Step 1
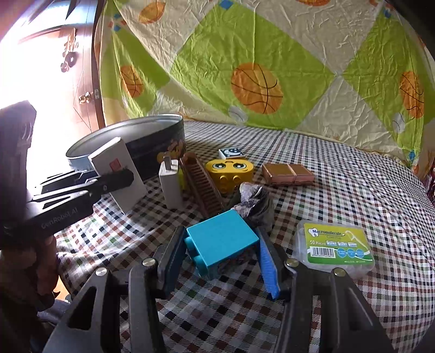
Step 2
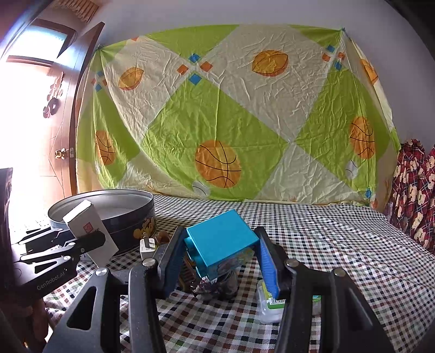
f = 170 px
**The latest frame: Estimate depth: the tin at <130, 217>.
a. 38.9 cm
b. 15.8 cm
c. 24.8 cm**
c

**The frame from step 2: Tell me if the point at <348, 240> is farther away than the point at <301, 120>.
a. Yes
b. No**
b

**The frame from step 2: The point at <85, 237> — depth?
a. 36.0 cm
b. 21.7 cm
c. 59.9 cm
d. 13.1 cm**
d

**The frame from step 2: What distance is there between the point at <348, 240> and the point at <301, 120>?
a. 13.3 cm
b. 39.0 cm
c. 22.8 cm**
b

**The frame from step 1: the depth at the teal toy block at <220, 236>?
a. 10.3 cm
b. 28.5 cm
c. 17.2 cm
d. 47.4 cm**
a

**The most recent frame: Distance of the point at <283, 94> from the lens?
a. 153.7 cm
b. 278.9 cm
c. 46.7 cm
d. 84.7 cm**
c

